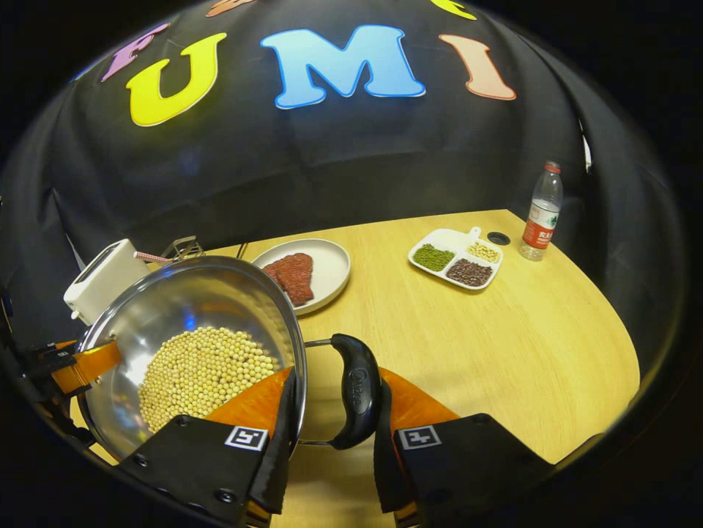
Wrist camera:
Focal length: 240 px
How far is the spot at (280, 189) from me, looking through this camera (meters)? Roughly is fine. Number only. 0.54
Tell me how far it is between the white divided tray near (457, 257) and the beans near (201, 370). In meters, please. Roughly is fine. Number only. 0.43
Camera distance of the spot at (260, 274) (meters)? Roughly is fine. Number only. 0.17
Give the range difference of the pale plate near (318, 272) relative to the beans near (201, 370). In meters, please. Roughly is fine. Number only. 0.27
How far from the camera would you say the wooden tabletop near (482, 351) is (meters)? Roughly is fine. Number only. 0.26
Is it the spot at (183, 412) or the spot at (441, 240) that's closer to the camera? spot at (183, 412)
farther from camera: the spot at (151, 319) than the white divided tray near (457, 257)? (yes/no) No.
